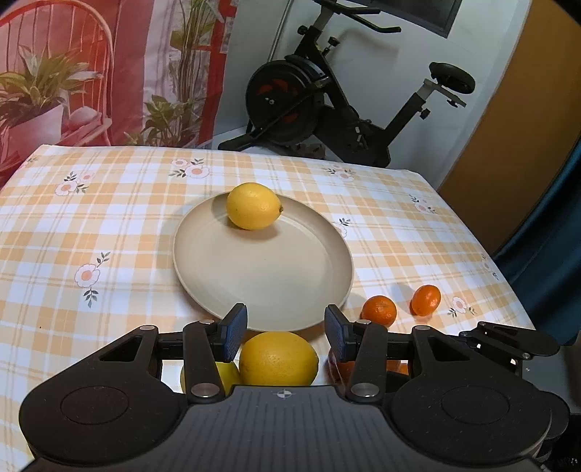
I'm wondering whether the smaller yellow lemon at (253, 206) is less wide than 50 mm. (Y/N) N
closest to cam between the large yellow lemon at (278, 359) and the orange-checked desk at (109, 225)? the large yellow lemon
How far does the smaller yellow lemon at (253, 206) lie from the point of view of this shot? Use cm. 29.6 cm
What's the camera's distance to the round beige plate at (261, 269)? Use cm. 29.6 cm
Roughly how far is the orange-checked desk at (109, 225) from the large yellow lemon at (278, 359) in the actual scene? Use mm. 256 mm
